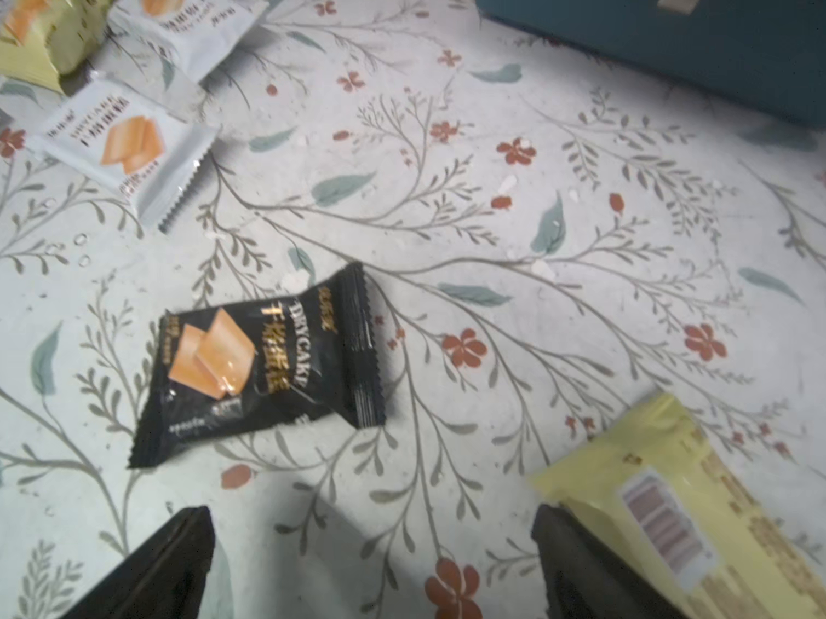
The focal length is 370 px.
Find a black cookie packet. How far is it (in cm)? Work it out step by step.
Position in the image: (264, 363)
Endpoints: (151, 383), (374, 342)
Apparent span = sqrt((374 - 151)^2 + (383 - 342)^2) = 227 px
True span ≈ 8.0 cm
Depth = focal length * true span / apparent span = 370 * 8.0 / 227 = 13.0 cm
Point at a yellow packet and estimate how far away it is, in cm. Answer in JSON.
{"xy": [648, 486], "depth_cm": 10.7}
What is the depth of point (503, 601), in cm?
11.2
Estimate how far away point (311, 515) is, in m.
0.122
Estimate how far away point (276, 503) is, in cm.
12.4
